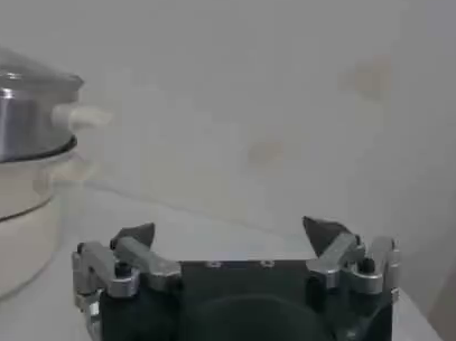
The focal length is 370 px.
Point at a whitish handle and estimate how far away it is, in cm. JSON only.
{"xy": [75, 117], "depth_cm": 34.1}
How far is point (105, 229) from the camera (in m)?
0.535
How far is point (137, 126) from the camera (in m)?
0.647
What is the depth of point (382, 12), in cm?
58.9
